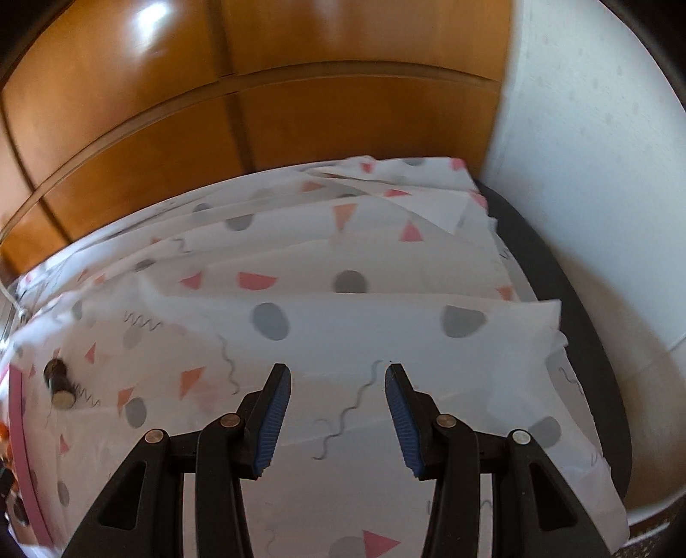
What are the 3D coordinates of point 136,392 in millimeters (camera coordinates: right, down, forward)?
(-191, 88, 185)

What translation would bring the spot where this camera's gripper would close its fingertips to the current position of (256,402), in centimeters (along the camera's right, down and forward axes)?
(-3.0, 0.1, -4.2)

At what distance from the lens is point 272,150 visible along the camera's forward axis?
0.999 ft

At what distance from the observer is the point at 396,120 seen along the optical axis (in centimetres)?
29.6

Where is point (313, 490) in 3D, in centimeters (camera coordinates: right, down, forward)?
(-1.6, 13.2, 14.7)

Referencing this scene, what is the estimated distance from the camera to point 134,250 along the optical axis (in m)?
0.286

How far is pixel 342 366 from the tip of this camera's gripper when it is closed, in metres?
0.061

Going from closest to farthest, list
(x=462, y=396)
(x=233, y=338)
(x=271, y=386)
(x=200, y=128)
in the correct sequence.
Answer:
(x=271, y=386), (x=462, y=396), (x=233, y=338), (x=200, y=128)

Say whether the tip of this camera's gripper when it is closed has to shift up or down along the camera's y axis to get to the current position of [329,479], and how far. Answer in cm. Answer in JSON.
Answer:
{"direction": "down", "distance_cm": 8.8}

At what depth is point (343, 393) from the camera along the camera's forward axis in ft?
0.599

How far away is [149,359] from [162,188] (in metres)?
0.248

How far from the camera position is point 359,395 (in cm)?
18.1

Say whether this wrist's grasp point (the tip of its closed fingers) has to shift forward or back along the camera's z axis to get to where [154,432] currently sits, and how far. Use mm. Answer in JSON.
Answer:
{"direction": "back", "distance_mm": 66}

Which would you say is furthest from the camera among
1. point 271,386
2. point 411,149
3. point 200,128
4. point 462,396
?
point 411,149

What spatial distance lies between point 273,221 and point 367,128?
193 mm

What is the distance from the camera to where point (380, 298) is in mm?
179

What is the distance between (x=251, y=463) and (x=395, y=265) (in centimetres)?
21.7

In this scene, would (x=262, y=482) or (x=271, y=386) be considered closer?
(x=271, y=386)

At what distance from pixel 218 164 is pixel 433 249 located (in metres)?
0.295

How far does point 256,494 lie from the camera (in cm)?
14.5

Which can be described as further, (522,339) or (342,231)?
(342,231)

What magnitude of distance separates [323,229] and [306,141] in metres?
0.151

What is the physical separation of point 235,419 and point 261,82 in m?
0.336

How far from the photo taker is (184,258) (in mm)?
247

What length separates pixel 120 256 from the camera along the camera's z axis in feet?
0.923

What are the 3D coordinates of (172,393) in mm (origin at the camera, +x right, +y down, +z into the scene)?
(-143, 82, 187)
